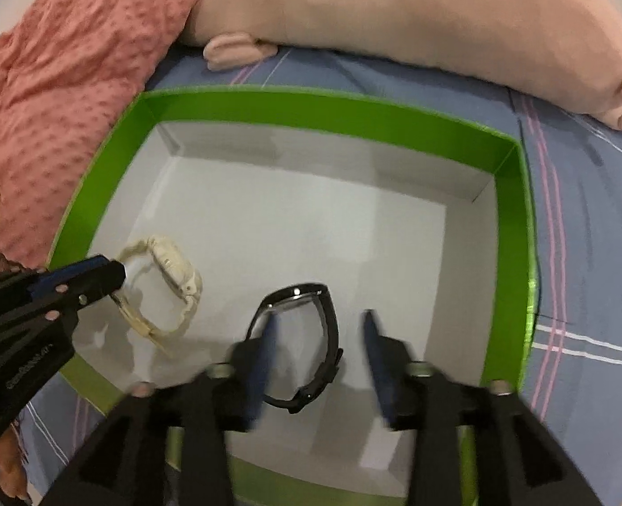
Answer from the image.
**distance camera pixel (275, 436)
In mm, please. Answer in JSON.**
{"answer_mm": 145}

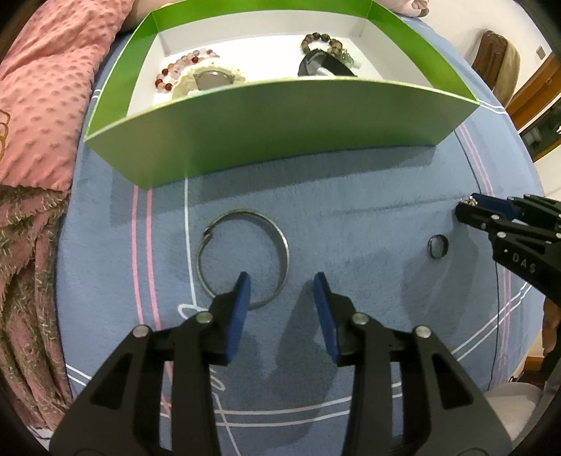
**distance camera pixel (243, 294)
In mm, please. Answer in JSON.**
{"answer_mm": 103}

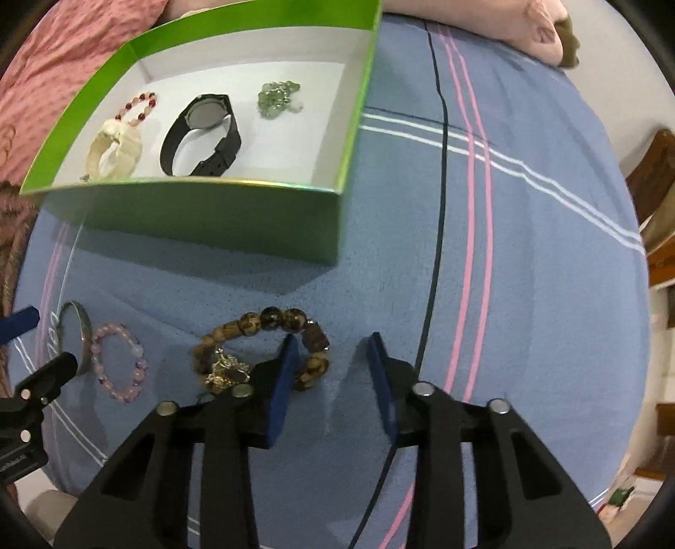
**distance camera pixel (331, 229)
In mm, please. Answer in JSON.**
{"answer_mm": 90}

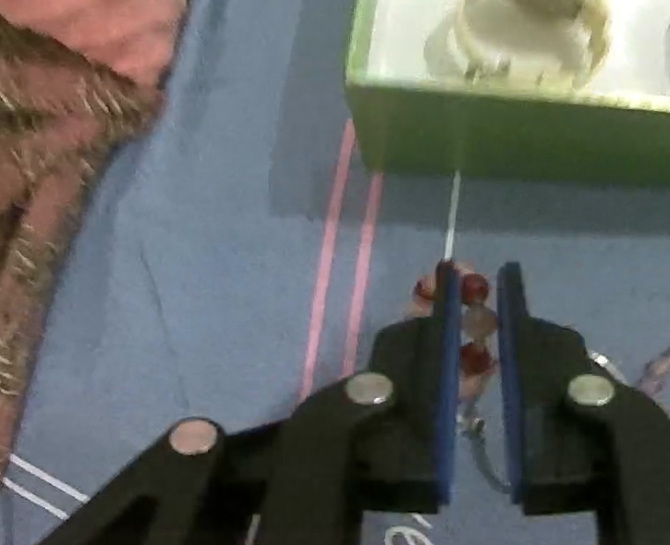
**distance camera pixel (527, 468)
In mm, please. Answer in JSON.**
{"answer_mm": 72}

